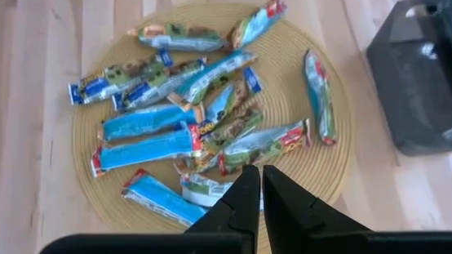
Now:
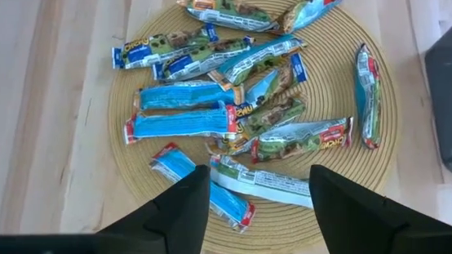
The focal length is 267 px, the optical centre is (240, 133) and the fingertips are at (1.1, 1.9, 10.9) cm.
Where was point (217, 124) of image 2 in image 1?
[182, 144]
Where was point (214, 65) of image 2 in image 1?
[172, 88]
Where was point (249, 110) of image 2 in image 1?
[210, 127]
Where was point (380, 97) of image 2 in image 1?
[330, 96]
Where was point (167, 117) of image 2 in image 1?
[132, 144]
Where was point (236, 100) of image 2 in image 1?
[197, 118]
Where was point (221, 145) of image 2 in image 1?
[189, 164]
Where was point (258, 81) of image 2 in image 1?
[216, 97]
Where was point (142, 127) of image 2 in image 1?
[109, 158]
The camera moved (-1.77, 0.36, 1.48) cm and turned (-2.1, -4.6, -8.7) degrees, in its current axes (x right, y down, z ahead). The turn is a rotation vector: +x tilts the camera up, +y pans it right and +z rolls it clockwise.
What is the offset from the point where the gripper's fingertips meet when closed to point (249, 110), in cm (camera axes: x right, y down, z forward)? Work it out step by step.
In image 1: (210, 127)
Lens distortion: small, but the parallax is too slight for a reliable depth
Depth by eye ≈ 30.8 cm
Right of the camera = (x - centre x) · depth / focal length = (249 - 240) · 30.8 / 267 = 1.0 cm
Down from the camera = (y - centre y) · depth / focal length = (110 - 133) · 30.8 / 267 = -2.7 cm
Offset = (right, down, depth) - fingertips = (1.0, -2.7, 30.8) - (1.1, 1.9, 10.9) = (-0.1, -4.6, 19.9) cm
Would closing now pinch that exact spot? no
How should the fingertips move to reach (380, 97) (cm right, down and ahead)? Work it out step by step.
In image 1: (330, 96)
Lens distortion: small, but the parallax is too slight for a reliable depth
Depth by eye ≈ 31.1 cm
Right of the camera ≈ 16.5 cm
Down from the camera ≈ -4.2 cm
Offset = (right, down, depth) - fingertips = (16.5, -4.2, 31.1) - (1.1, 1.9, 10.9) = (15.4, -6.1, 20.2) cm
Would closing now pinch that exact spot? no
